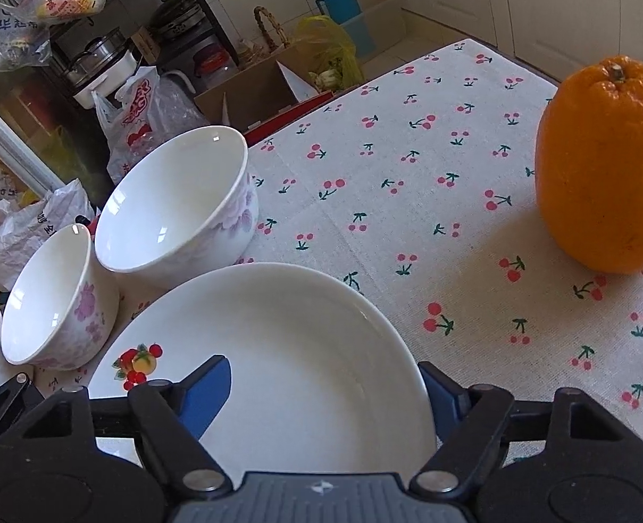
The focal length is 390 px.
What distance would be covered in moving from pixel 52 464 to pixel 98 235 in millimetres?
200

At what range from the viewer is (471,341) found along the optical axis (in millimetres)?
163

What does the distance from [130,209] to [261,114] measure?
85.4cm

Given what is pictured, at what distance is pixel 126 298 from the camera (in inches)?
10.43

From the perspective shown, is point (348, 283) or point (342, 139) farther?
point (342, 139)

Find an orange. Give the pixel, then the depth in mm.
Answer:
(617,165), 106 mm

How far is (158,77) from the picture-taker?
101.9 centimetres

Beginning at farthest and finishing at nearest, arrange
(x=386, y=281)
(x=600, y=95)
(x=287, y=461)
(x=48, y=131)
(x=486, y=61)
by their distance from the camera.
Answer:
(x=48, y=131) > (x=486, y=61) > (x=386, y=281) > (x=287, y=461) > (x=600, y=95)

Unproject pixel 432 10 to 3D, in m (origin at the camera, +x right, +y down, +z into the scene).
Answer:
(0.409, -0.932, 1.214)

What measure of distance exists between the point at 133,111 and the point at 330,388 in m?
1.174

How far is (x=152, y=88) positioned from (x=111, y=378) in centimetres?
109.5

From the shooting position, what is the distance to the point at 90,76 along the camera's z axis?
102.4cm

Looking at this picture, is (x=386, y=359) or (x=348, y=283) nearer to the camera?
(x=386, y=359)

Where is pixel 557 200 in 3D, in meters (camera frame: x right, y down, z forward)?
(0.100, -0.027, 0.146)

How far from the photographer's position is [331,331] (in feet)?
0.494

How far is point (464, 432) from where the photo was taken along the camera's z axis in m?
0.073

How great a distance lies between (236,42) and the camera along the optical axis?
1437 millimetres

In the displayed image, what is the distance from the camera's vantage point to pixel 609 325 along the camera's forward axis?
13.9 centimetres
